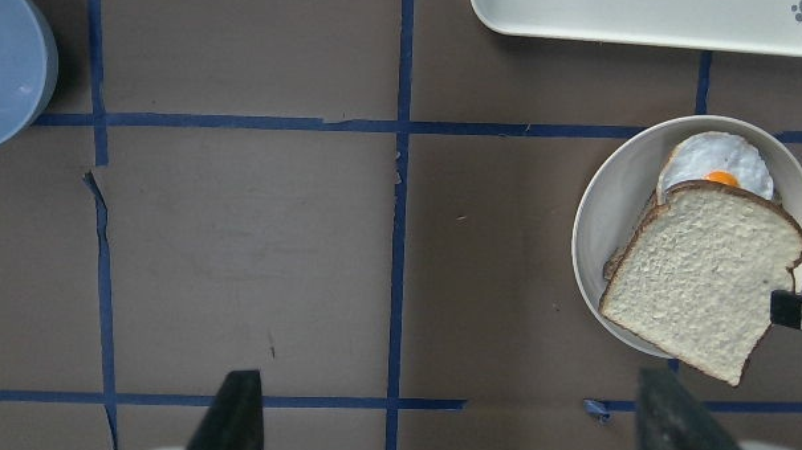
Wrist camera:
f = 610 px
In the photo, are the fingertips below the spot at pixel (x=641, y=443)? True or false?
False.
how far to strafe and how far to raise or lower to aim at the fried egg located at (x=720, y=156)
Right: 9.3 in; up: 1.1 in.
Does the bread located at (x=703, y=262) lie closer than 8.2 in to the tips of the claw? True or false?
False.
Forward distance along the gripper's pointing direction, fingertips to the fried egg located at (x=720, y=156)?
About 12.8 in.
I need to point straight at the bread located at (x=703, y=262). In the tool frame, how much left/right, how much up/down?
Right: 8.7 in; down: 2.1 in.
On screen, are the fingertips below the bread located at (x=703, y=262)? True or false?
True.
